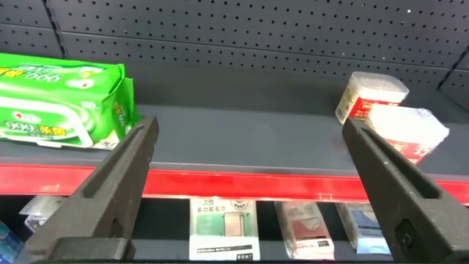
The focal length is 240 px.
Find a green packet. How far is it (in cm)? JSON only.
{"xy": [67, 105], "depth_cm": 25.3}
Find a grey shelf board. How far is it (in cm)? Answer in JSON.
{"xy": [250, 122], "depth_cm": 40.1}
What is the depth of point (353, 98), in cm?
39.6
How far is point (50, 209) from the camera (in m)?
0.45
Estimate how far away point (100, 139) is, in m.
0.29
